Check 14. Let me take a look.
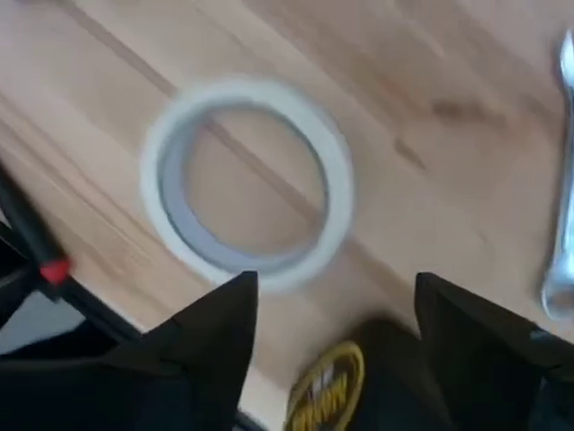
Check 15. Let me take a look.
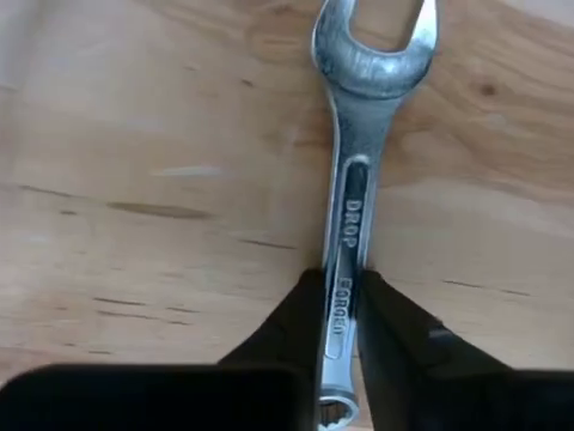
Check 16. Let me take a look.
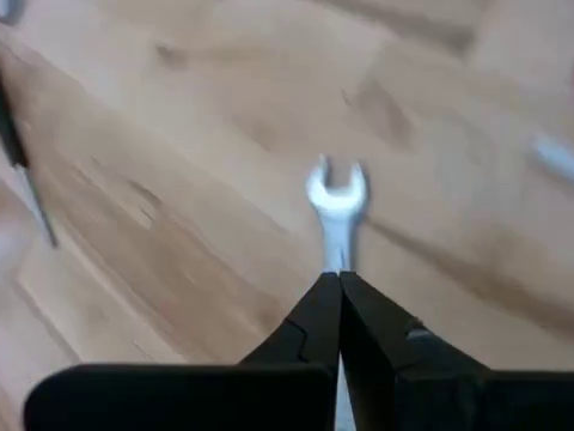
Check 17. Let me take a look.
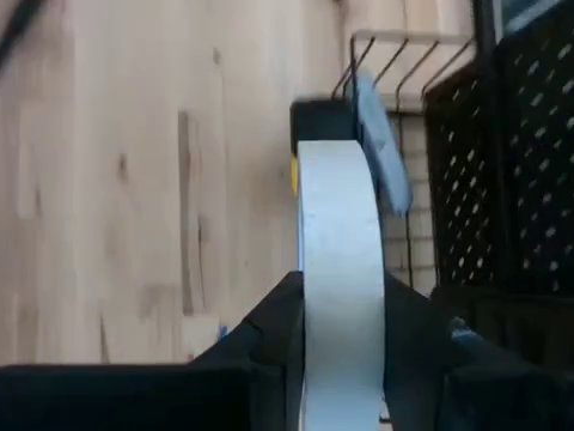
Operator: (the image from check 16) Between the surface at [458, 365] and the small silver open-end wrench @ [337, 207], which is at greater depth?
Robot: The small silver open-end wrench @ [337, 207].
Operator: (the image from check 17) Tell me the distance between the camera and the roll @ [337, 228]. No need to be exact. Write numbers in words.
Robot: Four inches.
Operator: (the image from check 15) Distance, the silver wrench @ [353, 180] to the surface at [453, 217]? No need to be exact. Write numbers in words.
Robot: One inch.
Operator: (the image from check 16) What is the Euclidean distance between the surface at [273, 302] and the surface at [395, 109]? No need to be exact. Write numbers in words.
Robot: Four inches.
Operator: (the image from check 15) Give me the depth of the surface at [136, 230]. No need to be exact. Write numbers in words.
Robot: Three inches.
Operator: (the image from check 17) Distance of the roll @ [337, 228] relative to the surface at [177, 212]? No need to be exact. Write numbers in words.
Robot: Twelve inches.
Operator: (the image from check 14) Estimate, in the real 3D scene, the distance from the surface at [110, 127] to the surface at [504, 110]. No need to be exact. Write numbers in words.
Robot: Seven inches.
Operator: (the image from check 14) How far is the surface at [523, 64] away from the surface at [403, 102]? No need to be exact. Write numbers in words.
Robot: Two inches.
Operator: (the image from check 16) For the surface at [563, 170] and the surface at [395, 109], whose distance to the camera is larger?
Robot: The surface at [395, 109].
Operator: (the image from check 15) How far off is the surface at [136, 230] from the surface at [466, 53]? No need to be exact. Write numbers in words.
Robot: Three inches.
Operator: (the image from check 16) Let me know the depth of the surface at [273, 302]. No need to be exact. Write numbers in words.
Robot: Seven inches.
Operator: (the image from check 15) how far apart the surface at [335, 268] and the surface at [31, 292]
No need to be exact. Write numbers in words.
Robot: Three inches.
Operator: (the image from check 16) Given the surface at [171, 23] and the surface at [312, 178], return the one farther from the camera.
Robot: The surface at [171, 23].
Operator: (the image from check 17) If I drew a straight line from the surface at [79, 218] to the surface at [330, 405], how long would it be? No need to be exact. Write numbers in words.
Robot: Thirteen inches.
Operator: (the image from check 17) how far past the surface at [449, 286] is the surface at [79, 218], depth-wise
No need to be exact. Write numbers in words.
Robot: Three inches.
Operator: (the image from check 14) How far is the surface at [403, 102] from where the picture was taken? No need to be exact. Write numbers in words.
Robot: Six inches.
